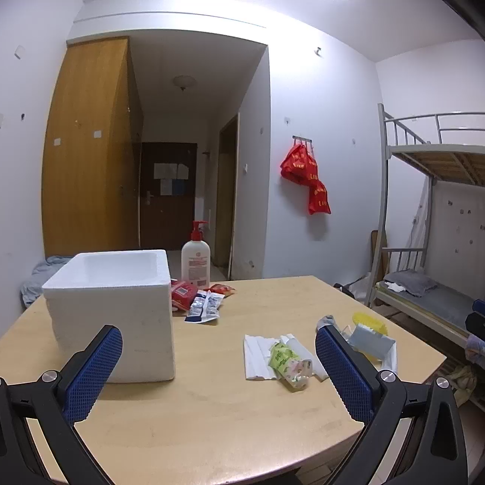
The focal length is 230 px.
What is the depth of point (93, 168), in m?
1.487
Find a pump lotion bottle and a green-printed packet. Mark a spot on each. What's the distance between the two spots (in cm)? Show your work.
Pump lotion bottle: at (195, 261), depth ≈ 62.2 cm
Green-printed packet: at (286, 362), depth ≈ 31.9 cm
Offset across the image ≈ 22.5 cm
Depth offset = 62.2 - 31.9 = 30.3 cm
Straight-line distance = √(offset across the image² + depth offset²) = √(22.5² + 30.3²) = 37.7 cm
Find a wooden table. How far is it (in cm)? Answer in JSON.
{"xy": [217, 410], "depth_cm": 26.0}
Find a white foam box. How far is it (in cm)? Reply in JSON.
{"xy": [112, 302], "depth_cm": 25.7}
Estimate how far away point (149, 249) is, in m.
4.263
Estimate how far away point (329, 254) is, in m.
2.075
